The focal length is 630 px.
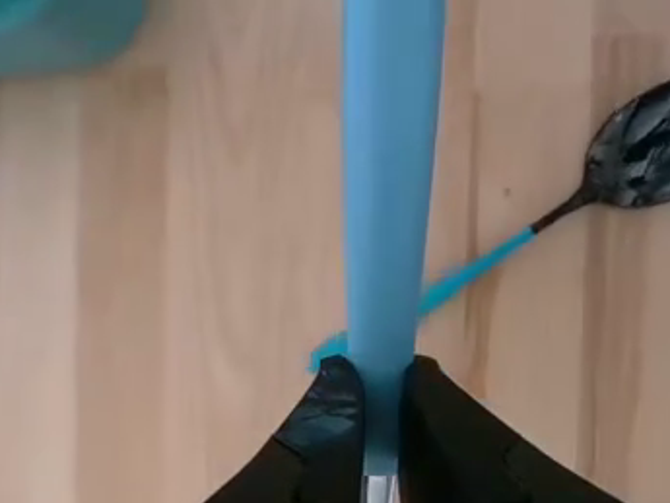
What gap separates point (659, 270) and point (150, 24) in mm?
252

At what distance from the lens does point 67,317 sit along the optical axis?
1.005ft

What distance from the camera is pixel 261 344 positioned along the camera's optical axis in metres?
0.29

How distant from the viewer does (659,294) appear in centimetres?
25.6

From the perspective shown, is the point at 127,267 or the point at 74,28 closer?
the point at 74,28

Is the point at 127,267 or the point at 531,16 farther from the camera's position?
the point at 127,267

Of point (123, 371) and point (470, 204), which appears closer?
point (470, 204)

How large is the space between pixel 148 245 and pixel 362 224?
22.5 centimetres

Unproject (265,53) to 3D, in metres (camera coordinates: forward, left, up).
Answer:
(0.291, 0.032, 0.090)

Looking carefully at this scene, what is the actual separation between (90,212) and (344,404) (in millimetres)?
256

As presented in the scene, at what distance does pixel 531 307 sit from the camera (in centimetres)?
26.5

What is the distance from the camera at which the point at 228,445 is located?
0.946 ft

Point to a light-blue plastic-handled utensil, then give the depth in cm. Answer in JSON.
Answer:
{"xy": [393, 146], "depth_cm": 9.2}

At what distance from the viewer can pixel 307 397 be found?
0.09 m

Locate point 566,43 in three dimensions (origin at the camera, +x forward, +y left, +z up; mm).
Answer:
(266, -94, 85)

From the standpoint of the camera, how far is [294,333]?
0.931 feet

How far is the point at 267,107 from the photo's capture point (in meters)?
0.29

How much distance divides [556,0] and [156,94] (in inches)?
7.15
